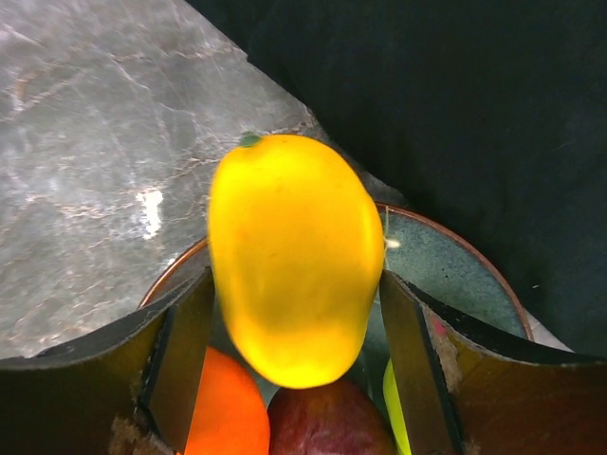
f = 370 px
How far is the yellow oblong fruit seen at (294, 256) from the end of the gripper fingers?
Something like 26 millimetres.
